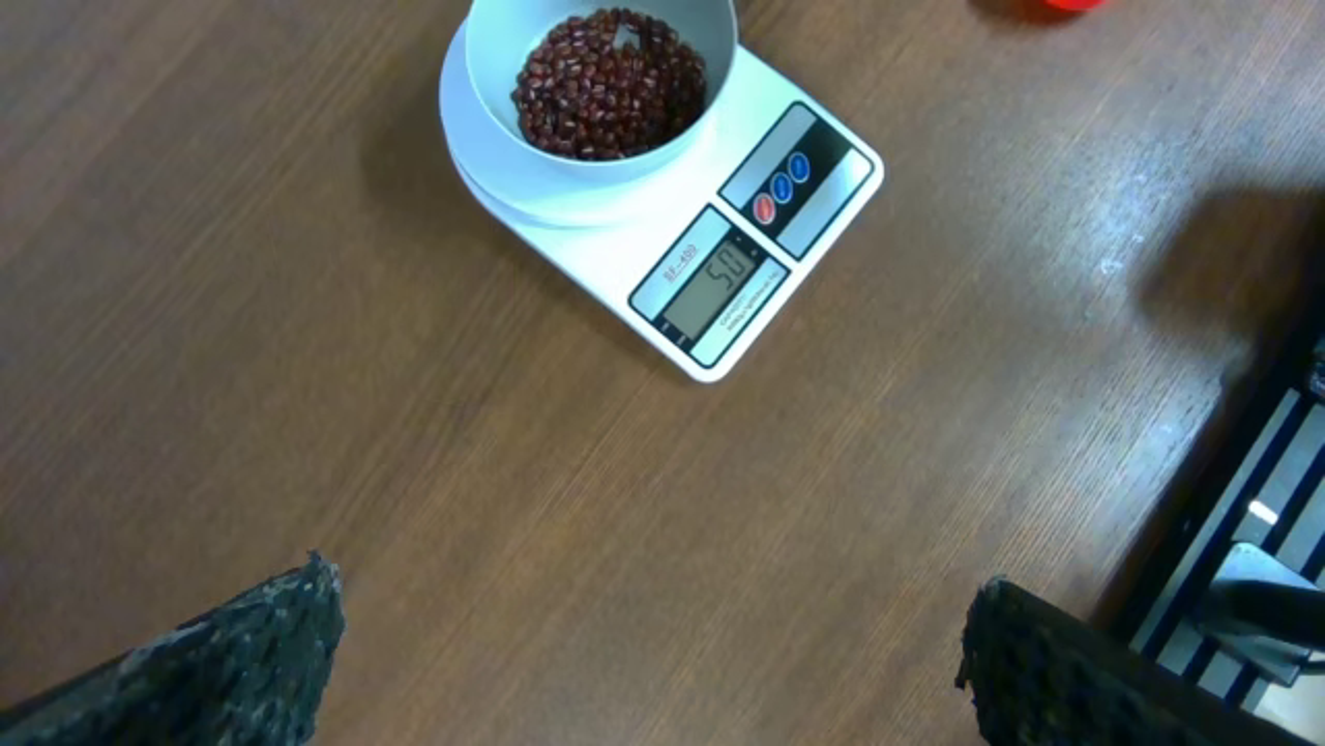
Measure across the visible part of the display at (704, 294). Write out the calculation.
Actual size ~ 5.1 cm
Opposite edges: (677, 327), (742, 251)
Apparent size = sqrt((742 - 677)**2 + (327 - 251)**2) = 100 px
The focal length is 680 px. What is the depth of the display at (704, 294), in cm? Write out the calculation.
Distance from the camera = focal length * actual size / apparent size = 680 * 5.1 / 100 = 34.7 cm
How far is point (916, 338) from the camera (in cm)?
35.4
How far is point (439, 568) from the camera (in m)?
0.344
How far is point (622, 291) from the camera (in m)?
0.340
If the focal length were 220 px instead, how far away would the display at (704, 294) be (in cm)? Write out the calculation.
Distance from the camera = focal length * actual size / apparent size = 220 * 5.1 / 100 = 11.2 cm
